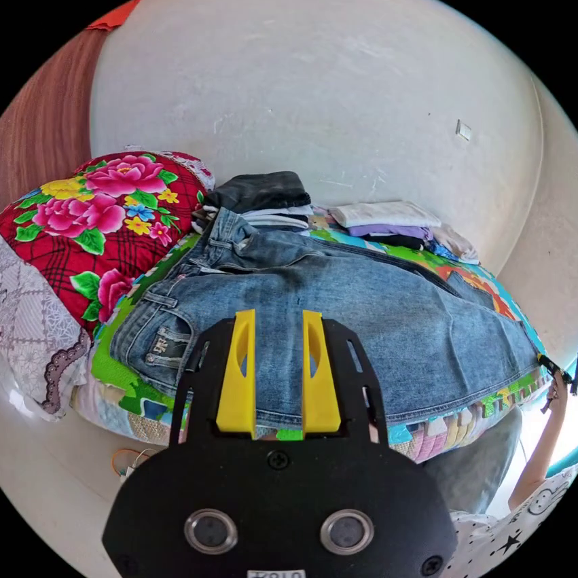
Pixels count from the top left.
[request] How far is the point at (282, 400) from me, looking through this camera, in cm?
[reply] Roughly 24.1 cm.
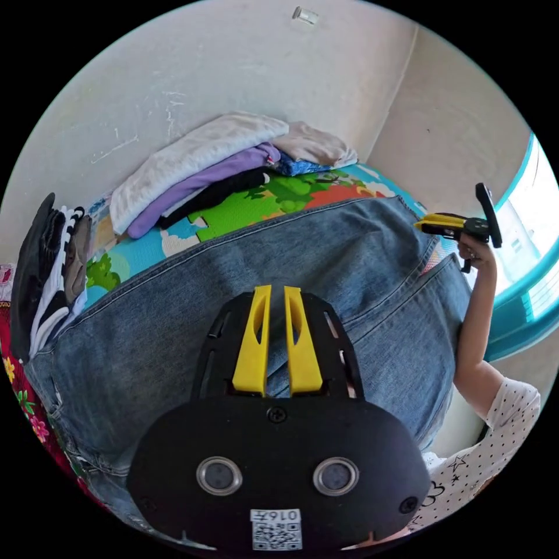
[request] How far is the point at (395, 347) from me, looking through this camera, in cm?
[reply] Roughly 24.1 cm.
